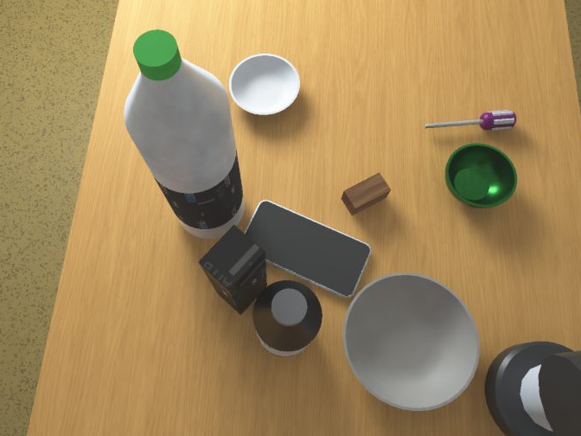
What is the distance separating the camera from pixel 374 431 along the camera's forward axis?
0.54m

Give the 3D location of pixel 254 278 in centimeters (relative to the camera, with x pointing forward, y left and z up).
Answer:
(47.8, 3.5, -5.9)

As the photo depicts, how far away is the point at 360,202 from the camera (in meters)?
0.60

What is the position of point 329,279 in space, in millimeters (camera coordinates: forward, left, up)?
(584, -46, -73)

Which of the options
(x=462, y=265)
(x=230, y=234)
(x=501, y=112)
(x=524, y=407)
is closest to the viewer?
(x=230, y=234)

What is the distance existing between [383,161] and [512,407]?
1.035ft

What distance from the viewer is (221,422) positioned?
0.54 metres

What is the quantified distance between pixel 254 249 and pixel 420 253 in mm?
260

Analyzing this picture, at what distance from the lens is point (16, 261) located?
119.7 cm

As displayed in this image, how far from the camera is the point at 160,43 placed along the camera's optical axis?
12.75 inches

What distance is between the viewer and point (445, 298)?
22.18 inches

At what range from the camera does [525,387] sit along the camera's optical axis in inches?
20.48

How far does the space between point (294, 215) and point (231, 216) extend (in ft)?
0.28

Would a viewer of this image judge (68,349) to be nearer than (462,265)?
Yes

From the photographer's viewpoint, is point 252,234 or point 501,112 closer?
point 252,234

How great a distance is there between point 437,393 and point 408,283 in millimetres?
120

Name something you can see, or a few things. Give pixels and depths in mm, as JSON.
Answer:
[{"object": "block", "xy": [365, 194], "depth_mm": 601}, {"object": "bowl", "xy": [411, 342], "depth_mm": 569}, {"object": "box", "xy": [236, 269], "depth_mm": 424}]

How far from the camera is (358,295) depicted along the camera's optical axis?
21.69 inches
